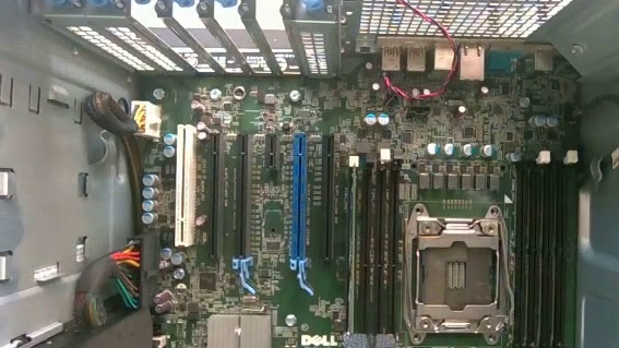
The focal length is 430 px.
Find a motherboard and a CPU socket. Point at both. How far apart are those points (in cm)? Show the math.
Motherboard: at (323, 211), depth ≈ 31.7 cm
CPU socket: at (456, 287), depth ≈ 32.2 cm
Gap across the image ≈ 11.5 cm
Depth gap = 32.2 − 31.7 = 0.5 cm
Straight-line distance = √(gap across the image² + depth gap²) = √(11.5² + 0.5²) = 11.5 cm
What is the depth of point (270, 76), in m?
0.32
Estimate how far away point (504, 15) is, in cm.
25.2
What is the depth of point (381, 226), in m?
0.32
